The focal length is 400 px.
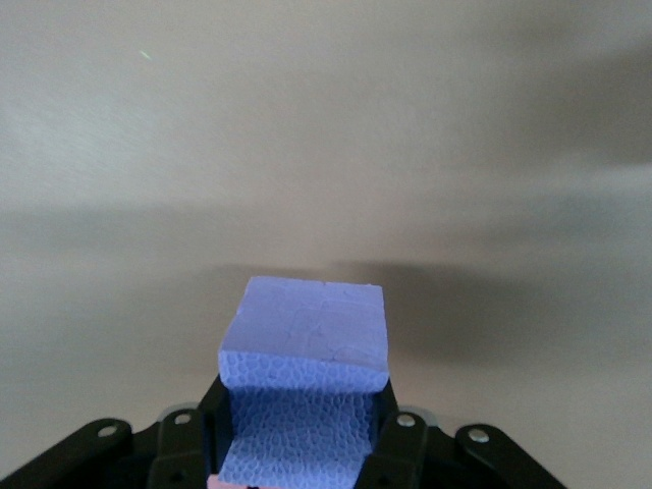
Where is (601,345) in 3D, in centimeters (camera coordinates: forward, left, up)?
(27.9, -19.4, -6.9)

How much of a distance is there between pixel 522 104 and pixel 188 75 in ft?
0.685

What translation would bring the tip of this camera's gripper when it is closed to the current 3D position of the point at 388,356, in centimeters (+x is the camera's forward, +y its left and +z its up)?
(11.4, -5.2, -1.3)

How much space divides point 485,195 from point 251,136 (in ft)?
0.512

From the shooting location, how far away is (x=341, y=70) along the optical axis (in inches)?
9.55

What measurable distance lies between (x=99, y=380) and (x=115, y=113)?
0.184 meters

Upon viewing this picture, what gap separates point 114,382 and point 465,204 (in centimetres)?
27.3

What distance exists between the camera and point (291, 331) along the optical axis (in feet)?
0.467

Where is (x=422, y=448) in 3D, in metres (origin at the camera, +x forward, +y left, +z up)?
(0.104, -0.025, -0.053)

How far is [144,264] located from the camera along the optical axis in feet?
0.866

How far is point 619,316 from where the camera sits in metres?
0.275

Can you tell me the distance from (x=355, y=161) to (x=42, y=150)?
0.199 m

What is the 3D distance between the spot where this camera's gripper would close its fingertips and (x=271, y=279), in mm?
52

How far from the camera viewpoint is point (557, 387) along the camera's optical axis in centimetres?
28.5

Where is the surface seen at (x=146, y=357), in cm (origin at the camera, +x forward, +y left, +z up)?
(27.6, 12.9, -7.6)

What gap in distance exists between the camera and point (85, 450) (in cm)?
9.8

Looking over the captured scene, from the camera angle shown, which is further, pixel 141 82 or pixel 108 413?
pixel 108 413

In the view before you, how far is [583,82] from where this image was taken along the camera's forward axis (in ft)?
0.803

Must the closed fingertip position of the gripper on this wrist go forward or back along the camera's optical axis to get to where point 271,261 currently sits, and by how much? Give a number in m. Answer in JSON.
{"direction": "forward", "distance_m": 0.100}

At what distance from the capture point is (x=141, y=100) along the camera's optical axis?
0.800 feet

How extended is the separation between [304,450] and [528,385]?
212mm

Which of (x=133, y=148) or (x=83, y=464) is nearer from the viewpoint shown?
(x=83, y=464)

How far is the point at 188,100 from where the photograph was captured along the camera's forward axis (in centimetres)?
24.4

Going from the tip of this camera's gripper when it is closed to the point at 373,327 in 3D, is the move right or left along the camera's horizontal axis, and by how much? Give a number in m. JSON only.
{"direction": "right", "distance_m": 0.028}

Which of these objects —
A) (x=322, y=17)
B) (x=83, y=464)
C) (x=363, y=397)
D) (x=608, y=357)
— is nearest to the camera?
(x=83, y=464)

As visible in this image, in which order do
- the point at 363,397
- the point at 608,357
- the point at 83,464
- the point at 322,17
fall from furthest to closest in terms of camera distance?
the point at 608,357
the point at 322,17
the point at 363,397
the point at 83,464
